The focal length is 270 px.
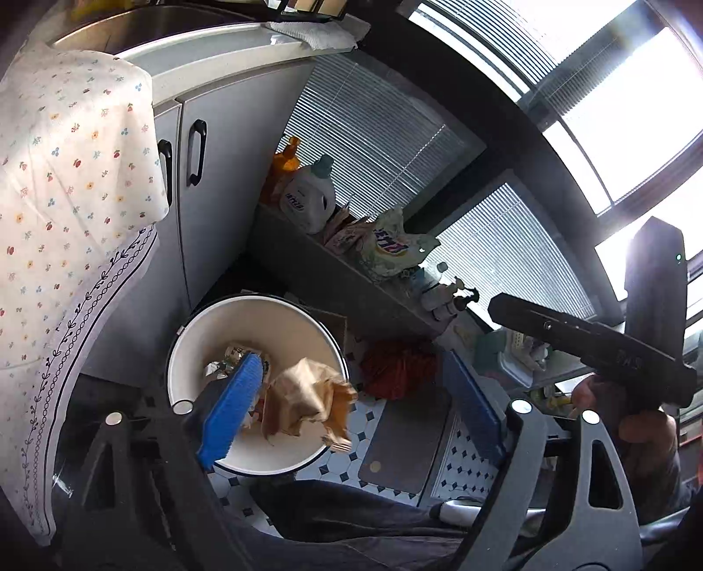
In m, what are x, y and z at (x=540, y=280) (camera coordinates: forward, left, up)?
(0.751, -0.639, 0.003)

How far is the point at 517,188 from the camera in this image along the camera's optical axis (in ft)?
1.906

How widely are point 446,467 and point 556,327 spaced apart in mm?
1462

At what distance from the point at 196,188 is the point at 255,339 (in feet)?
0.943

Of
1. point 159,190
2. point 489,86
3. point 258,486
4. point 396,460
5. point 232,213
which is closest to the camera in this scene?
point 159,190

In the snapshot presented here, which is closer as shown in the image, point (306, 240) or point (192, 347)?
point (192, 347)

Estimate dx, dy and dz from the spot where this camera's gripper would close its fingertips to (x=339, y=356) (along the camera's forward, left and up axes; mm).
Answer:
(235, 15, -69)

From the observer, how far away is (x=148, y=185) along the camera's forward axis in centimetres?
20.7

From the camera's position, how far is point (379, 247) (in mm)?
772

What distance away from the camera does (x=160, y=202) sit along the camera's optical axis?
0.237 metres

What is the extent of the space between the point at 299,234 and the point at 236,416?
0.783m

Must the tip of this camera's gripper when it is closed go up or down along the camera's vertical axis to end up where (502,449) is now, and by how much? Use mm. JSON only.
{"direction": "down", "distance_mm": 18}

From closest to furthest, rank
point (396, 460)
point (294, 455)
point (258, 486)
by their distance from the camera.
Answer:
point (294, 455), point (258, 486), point (396, 460)

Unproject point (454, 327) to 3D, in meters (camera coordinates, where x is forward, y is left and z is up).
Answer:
(0.958, -0.390, -0.173)

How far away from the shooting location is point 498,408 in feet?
0.249

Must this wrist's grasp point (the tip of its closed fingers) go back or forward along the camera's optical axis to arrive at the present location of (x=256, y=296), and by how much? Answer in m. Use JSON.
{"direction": "forward", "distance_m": 0.213}

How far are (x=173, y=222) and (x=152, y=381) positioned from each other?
2.252 feet

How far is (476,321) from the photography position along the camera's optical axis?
102.5cm

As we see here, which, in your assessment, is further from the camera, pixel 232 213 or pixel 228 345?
pixel 232 213

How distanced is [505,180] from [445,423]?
4.006 feet

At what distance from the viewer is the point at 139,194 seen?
0.674 ft

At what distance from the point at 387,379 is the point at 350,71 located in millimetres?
1041

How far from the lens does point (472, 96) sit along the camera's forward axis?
18.26 inches

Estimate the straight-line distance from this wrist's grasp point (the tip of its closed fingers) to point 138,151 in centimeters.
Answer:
25.4

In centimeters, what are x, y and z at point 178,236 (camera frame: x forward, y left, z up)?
(42.5, 32.2, 8.4)

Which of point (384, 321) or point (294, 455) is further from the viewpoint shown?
point (384, 321)

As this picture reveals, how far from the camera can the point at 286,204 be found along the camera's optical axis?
77.8cm
